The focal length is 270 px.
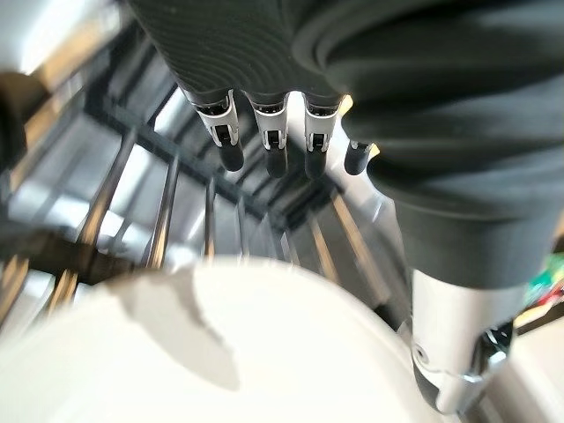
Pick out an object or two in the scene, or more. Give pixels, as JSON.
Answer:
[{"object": "plate", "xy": [221, 353]}]

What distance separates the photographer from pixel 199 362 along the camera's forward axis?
134mm

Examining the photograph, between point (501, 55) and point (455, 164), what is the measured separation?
0.055 feet

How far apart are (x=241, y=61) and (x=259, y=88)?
10 mm

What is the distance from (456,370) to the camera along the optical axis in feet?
0.254

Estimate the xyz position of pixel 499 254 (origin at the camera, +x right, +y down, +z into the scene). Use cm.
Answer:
(4.2, 0.5, 5.4)

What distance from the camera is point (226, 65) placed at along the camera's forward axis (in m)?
0.069

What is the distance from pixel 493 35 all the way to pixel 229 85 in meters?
0.062

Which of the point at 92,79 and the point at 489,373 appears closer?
the point at 489,373

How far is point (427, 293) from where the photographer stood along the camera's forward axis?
69 millimetres

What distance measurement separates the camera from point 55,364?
0.105 meters

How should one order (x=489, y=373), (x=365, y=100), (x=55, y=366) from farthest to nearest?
1. (x=55, y=366)
2. (x=489, y=373)
3. (x=365, y=100)

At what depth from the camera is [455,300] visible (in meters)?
0.065

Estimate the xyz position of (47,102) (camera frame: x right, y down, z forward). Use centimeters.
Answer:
(-13.6, -7.2, 15.6)

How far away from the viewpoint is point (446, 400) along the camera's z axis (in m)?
0.085

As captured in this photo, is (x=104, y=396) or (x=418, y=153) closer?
(x=418, y=153)

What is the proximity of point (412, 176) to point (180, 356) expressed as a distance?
0.420 feet

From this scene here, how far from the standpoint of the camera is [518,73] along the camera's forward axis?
0.130 ft
